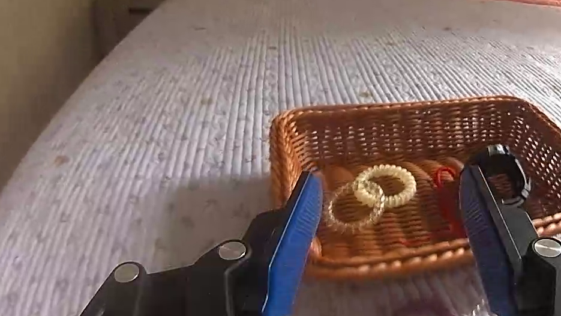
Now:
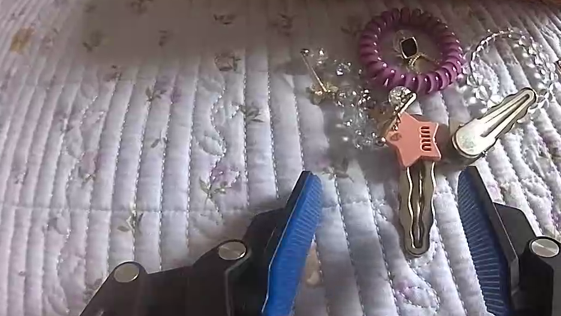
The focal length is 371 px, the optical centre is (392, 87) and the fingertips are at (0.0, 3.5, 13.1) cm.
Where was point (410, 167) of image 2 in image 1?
out of view
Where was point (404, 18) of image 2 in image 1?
[419, 305]
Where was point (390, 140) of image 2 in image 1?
out of view
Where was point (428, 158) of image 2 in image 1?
out of view
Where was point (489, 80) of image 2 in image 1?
out of view
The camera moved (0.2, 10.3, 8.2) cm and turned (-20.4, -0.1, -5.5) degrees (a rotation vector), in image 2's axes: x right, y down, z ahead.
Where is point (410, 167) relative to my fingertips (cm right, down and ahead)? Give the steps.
Match in image 1: out of view, so can't triangulate
Estimated depth ≈ 13.6 cm
Right of the camera = (x − centre x) × depth / focal length = (410 − 392) × 13.6 / 371 = 0.7 cm
Down from the camera = (y − centre y) × depth / focal length = (167 − 87) × 13.6 / 371 = 2.9 cm
From the fingertips = (right, down, depth) − fingertips = (0.7, 2.9, 13.6) − (0.0, 3.5, 13.1) = (0.7, -0.6, 0.5) cm
Between the fingers? maybe
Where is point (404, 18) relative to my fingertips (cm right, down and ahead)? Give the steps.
Match in image 1: (419, 305)
Lens distortion: too large to triangulate
Estimated depth ≈ 18.9 cm
Right of the camera = (x − centre x) × depth / focal length = (404 − 392) × 18.9 / 371 = 0.6 cm
Down from the camera = (y − centre y) × depth / focal length = (18 − 87) × 18.9 / 371 = -3.5 cm
From the fingertips = (right, down, depth) − fingertips = (0.6, -3.5, 18.9) − (0.0, 3.5, 13.1) = (0.6, -7.0, 5.8) cm
Between the fingers? no
